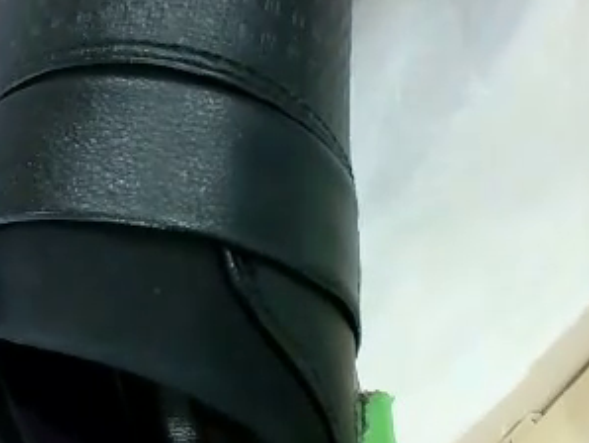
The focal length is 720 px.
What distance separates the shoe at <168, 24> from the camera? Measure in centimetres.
~9.9 centimetres

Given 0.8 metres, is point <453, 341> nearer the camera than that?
yep

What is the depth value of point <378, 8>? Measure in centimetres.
~29.5 centimetres

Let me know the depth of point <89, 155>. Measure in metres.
~0.092 metres

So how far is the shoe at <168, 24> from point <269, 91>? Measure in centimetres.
~1.8 centimetres

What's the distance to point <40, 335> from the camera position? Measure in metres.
~0.086 metres

